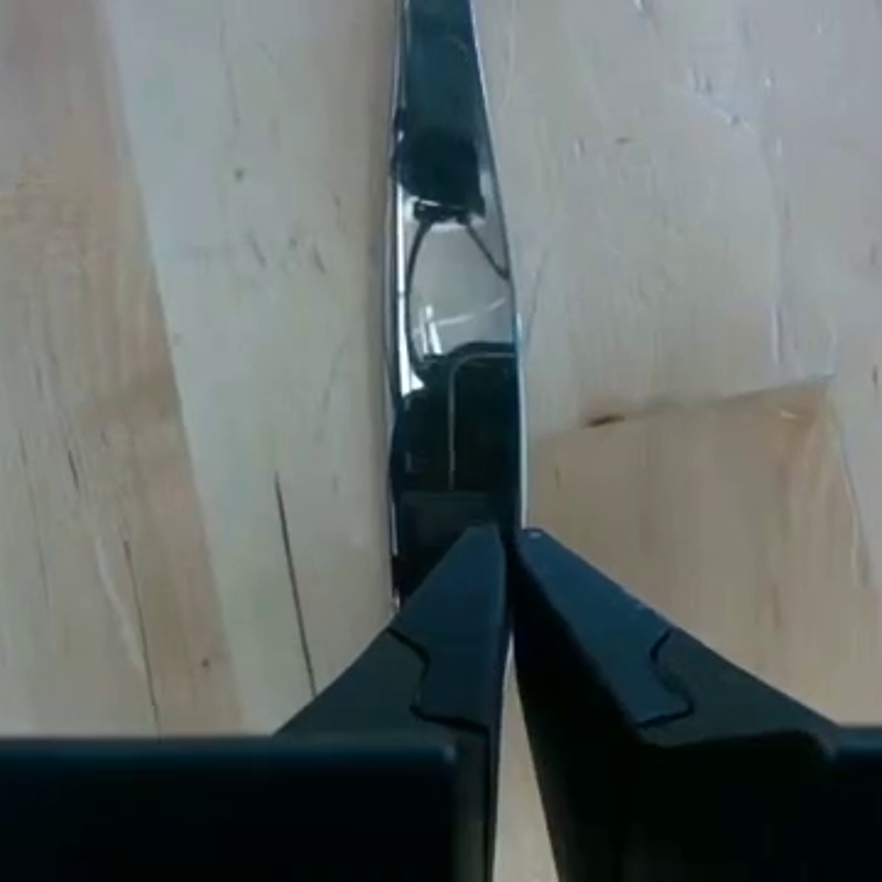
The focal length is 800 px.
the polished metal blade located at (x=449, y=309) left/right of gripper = left
